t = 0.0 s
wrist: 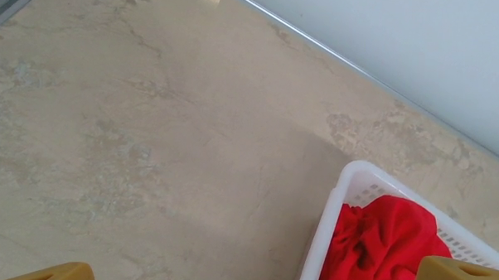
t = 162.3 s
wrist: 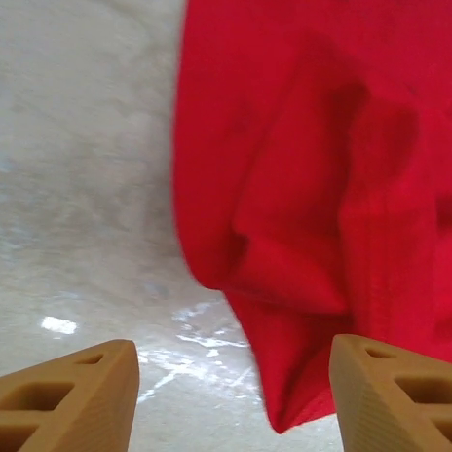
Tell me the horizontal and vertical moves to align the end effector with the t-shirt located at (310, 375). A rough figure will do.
Right: 3 cm, then down: 5 cm
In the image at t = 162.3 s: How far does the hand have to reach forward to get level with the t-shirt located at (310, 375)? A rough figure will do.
4 cm
